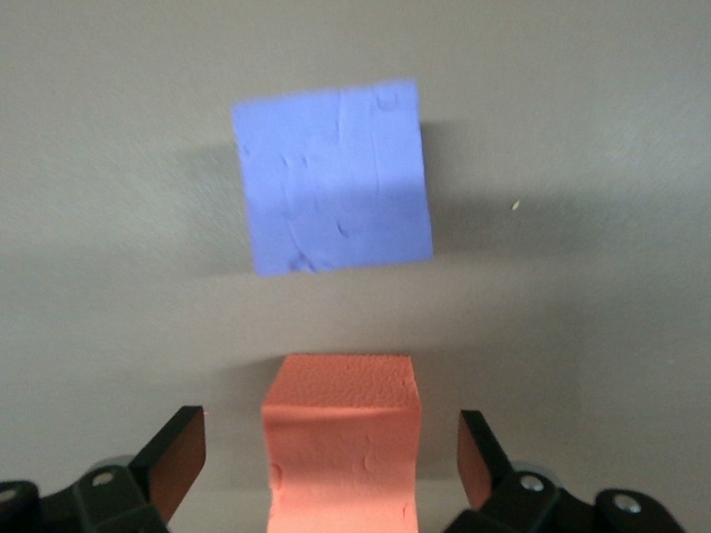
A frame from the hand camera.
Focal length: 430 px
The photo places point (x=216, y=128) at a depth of 199 mm.
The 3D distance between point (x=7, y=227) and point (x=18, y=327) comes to 50 mm.
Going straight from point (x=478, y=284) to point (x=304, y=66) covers 130 mm.
